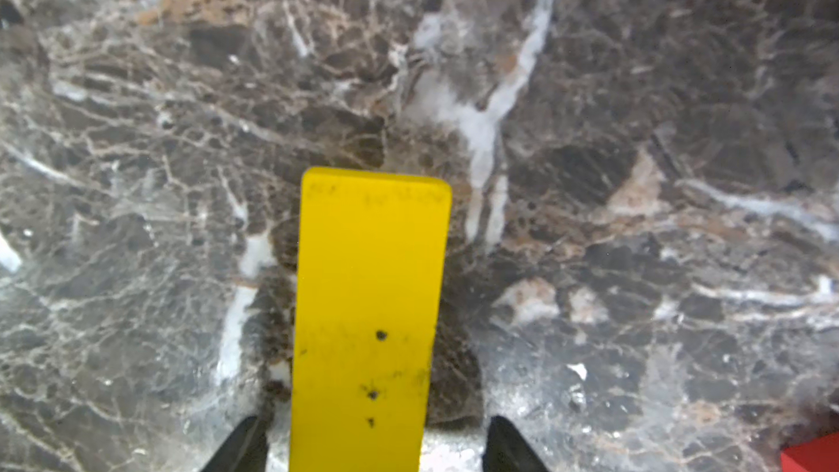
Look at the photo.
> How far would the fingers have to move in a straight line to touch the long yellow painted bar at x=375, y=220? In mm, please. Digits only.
51
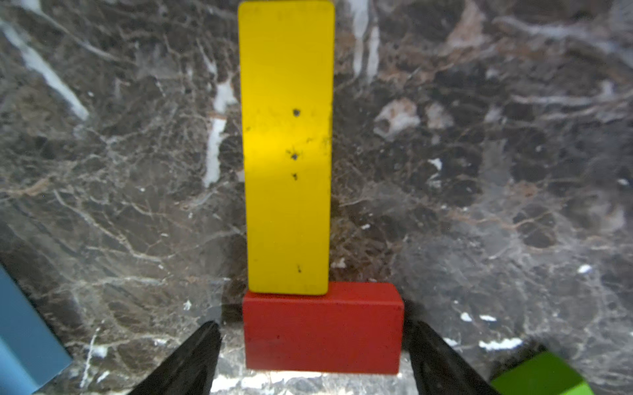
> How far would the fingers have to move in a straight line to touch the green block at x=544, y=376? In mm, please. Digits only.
94
